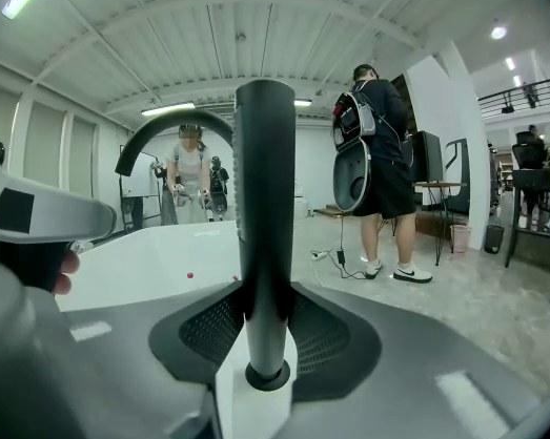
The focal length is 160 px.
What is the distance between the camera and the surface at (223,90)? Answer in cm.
241.5 cm
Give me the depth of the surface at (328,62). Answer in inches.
75.8 in
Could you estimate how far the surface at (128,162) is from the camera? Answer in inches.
7.0 in
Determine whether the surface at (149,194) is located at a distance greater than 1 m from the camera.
yep
